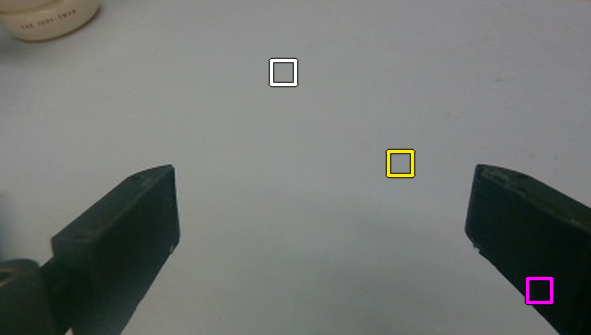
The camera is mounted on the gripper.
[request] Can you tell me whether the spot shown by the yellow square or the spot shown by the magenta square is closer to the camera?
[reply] The spot shown by the magenta square.
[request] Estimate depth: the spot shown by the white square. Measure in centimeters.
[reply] 26.6 centimeters.
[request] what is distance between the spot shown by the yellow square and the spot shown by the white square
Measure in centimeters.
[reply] 12.2 centimeters.
